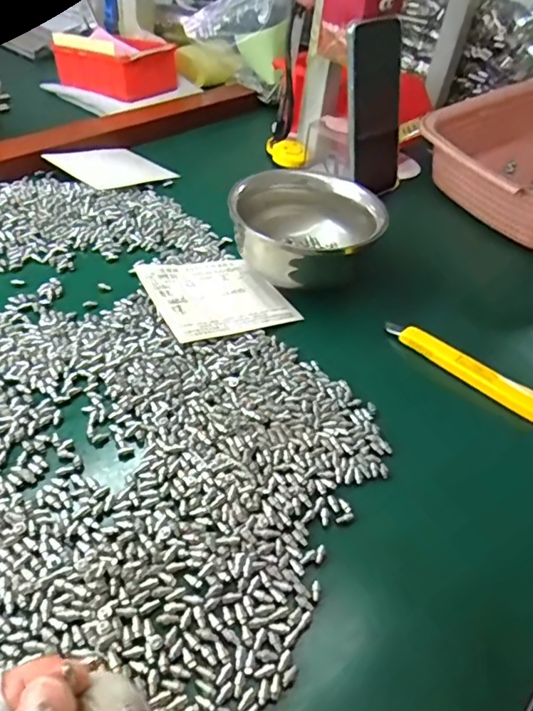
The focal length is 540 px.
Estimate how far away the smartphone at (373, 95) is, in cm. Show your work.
Opposite edges: (373, 18), (373, 193)
Real span across the view ~ 17.7 cm
Span in the image = 193 - 18 = 175 px
Distance from the camera = focal length * real span / span in the image = 540 * 17.7 / 175 = 54.6 cm
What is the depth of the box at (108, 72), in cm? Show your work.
Opposite edges: (56, 66), (177, 73)
Real span across the view ~ 15.9 cm
Span in the image = sqrt((177 - 56)**2 + (73 - 66)**2) = 121 px
Distance from the camera = focal length * real span / span in the image = 540 * 15.9 / 121 = 71.0 cm
